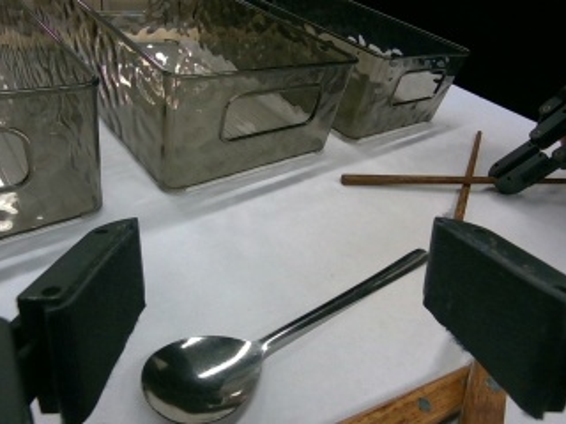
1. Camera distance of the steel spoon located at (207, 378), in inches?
about 5.5in
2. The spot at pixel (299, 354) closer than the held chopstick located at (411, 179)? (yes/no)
yes
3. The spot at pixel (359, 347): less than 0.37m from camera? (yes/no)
yes
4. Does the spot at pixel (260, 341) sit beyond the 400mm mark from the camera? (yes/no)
no
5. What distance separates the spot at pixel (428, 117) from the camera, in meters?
about 0.425m
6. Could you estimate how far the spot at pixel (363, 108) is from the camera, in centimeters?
about 33.0cm
